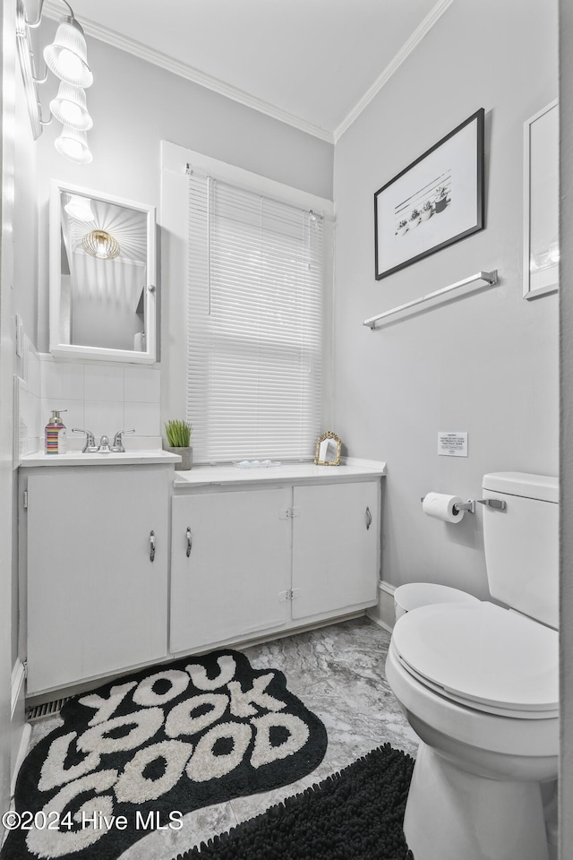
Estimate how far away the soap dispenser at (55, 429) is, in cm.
165.3
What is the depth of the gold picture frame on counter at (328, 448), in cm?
237.3
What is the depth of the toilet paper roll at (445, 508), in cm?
158.3
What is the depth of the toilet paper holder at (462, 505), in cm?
158.0
